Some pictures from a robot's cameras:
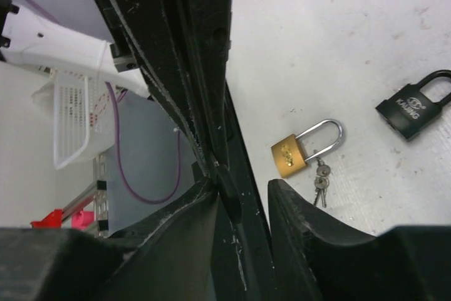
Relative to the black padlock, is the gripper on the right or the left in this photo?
left

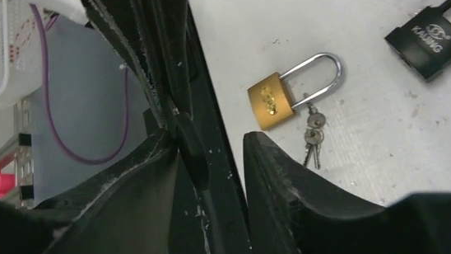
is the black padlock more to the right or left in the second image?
right

